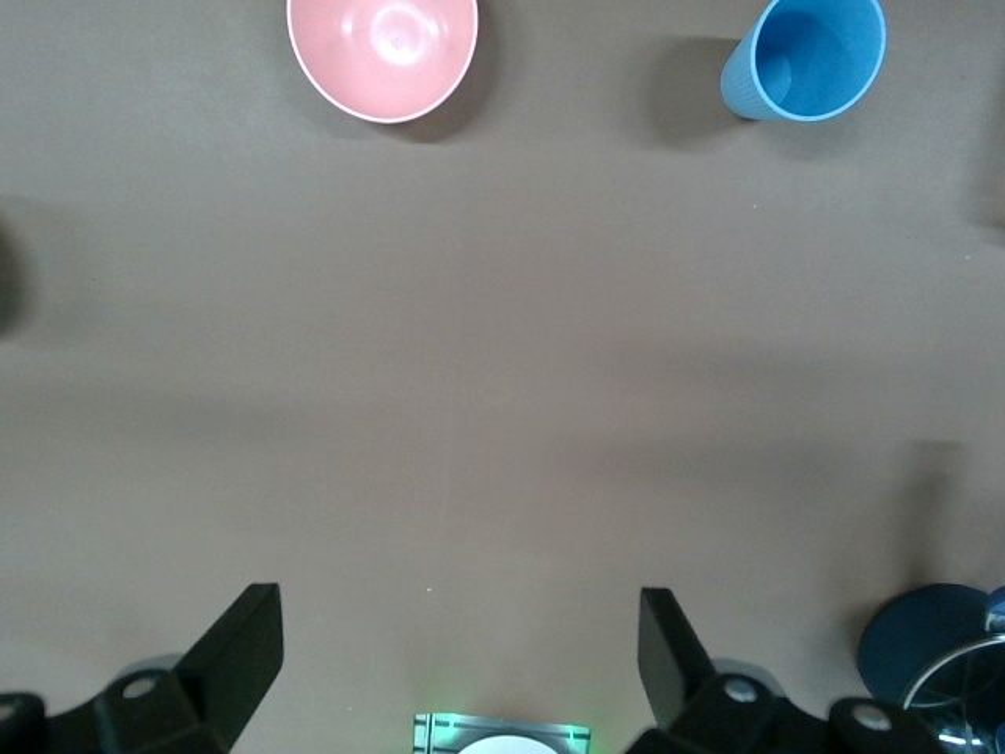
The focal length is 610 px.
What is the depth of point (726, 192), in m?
0.500
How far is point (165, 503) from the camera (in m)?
0.599
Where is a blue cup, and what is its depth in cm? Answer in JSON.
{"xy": [807, 62], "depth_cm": 44.8}
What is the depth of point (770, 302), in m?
0.525
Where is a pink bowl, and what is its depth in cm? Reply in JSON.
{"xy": [385, 58], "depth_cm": 46.8}
